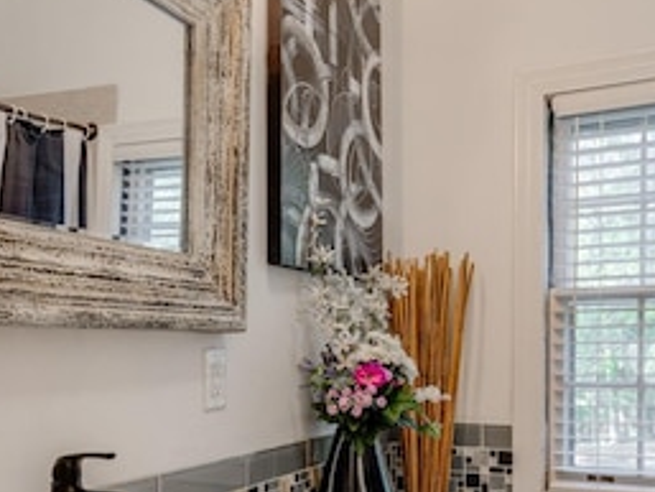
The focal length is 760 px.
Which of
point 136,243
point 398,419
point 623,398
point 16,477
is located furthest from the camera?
point 623,398

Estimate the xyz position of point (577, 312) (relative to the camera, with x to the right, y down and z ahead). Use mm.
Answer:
(728, 205, 2252)

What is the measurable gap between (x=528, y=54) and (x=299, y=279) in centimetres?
104

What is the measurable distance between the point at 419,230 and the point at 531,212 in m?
0.34

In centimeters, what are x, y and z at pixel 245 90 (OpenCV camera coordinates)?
(-17, -30, 159)

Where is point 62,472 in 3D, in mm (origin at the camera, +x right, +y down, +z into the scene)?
(-373, 319, 1008)

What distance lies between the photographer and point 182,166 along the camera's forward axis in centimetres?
142

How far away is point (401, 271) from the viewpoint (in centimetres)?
230

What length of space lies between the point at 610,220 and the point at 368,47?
853 millimetres

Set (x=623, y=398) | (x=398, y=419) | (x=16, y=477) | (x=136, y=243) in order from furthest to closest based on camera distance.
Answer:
(x=623, y=398) → (x=398, y=419) → (x=136, y=243) → (x=16, y=477)

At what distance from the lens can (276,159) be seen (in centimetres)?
176

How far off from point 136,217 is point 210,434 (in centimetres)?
48

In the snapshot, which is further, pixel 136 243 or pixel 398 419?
pixel 398 419

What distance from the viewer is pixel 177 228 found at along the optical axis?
4.52ft

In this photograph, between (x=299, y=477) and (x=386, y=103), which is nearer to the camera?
(x=299, y=477)

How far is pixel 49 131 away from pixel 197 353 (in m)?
0.53

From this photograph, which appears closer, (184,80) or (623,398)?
(184,80)

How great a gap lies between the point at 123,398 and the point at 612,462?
1500 mm

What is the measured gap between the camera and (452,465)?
224cm

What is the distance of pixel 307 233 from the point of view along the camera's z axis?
183 centimetres

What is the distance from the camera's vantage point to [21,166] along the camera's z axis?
3.54 feet

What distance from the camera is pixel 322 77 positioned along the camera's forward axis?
1.96 meters

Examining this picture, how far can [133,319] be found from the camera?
1.21m
